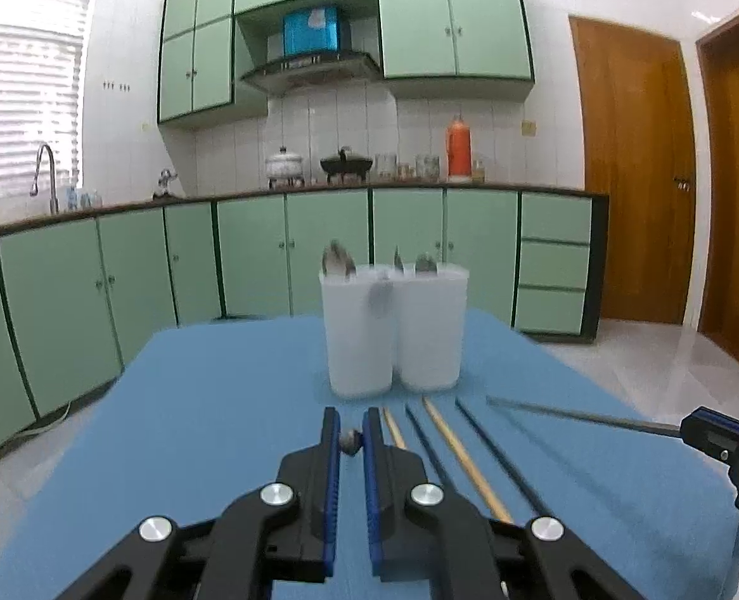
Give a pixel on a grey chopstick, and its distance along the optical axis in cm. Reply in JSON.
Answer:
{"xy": [350, 441], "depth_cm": 12.0}

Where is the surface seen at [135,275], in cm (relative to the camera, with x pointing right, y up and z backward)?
(-105.7, 12.8, -154.2)

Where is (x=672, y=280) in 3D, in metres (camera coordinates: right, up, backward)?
(2.087, 0.173, -2.087)

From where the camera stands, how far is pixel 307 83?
7.282ft

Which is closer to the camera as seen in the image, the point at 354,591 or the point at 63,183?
the point at 354,591

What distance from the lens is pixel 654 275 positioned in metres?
2.12

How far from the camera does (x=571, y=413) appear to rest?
335 mm

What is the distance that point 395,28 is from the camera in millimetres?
1724

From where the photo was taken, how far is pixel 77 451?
0.27m

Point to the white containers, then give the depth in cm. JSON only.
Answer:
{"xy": [393, 342], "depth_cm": 40.1}

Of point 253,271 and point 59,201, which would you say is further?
point 253,271

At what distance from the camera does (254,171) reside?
2.60 m

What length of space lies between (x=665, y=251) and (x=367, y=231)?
2002 mm

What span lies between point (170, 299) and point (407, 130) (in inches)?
67.26

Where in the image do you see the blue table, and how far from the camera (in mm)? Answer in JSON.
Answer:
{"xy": [222, 418], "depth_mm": 346}

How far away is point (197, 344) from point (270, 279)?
1.67 m

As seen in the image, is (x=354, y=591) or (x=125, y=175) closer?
(x=354, y=591)

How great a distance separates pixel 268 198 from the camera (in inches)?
80.48

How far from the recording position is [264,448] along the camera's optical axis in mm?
304

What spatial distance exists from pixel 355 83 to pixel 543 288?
1718 millimetres
